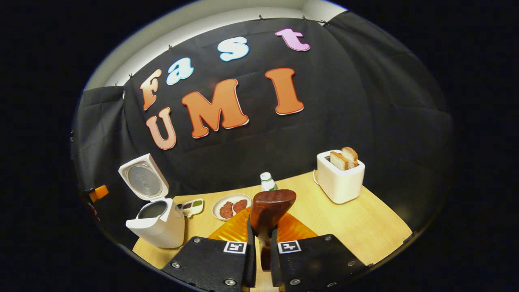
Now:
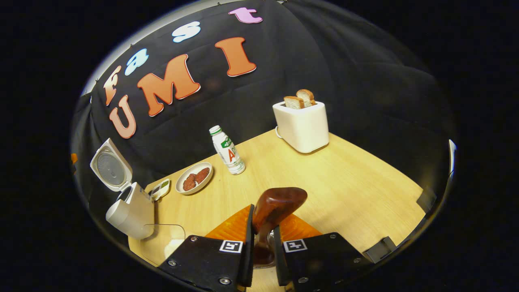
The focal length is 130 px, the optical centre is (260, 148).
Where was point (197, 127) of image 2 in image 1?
[240, 158]
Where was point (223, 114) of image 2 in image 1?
[266, 150]
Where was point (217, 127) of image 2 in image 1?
[268, 175]
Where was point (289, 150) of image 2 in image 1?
[324, 198]
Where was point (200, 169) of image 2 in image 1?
[238, 199]
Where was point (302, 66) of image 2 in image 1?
[346, 108]
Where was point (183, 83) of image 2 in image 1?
[232, 113]
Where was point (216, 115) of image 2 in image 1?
[260, 150]
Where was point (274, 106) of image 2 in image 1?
[318, 157]
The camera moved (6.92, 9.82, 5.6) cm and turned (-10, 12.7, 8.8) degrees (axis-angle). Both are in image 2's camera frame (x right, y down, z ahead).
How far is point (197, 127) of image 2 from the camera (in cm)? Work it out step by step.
Same point in image 1: (240, 158)
Lens distortion: too large to triangulate
Estimated depth ≈ 64.8 cm
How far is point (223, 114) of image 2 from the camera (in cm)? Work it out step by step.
Same point in image 1: (266, 150)
Lens distortion: too large to triangulate
Estimated depth ≈ 64.8 cm
